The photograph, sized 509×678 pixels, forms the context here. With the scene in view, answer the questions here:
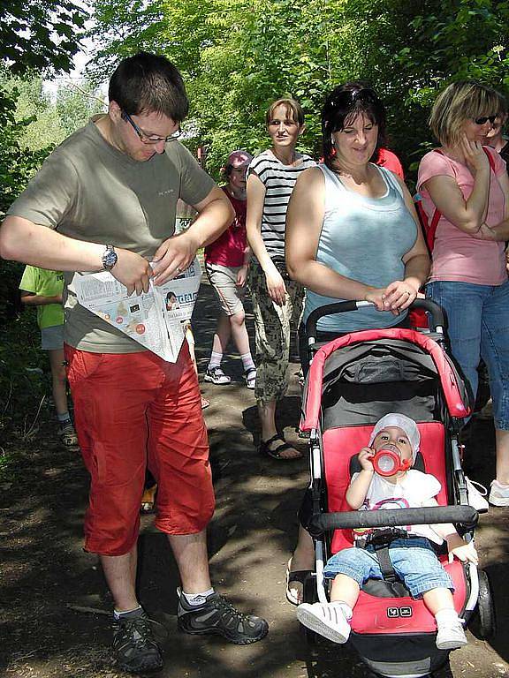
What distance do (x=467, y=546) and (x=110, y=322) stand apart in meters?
1.58

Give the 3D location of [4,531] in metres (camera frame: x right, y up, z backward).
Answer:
(-1.48, -1.14, -4.92)

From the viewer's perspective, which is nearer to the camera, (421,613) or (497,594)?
(421,613)

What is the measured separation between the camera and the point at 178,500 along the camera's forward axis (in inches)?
138

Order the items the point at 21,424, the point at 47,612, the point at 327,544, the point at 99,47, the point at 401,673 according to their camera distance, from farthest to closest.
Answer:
the point at 99,47 → the point at 21,424 → the point at 47,612 → the point at 327,544 → the point at 401,673

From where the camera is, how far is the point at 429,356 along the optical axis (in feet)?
11.3

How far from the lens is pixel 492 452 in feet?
18.2

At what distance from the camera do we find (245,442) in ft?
20.3

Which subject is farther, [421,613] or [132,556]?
[132,556]

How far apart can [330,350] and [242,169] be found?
4.11 m

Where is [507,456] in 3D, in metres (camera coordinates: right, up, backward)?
(1.45, -0.67, -4.75)

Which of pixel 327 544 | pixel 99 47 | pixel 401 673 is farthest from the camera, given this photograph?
pixel 99 47

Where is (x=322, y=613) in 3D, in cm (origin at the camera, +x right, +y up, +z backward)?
(23, -92, -279)

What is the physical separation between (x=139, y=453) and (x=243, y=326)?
172 inches

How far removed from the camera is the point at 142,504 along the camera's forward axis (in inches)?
197

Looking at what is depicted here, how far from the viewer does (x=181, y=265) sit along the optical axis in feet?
10.7

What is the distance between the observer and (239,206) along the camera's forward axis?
7414 millimetres

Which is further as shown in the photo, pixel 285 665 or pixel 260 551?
pixel 260 551

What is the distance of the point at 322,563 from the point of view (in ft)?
10.0

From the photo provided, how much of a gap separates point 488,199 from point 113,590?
2747mm

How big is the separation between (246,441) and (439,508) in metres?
3.39

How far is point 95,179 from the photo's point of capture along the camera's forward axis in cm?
308

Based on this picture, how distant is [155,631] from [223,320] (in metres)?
4.45
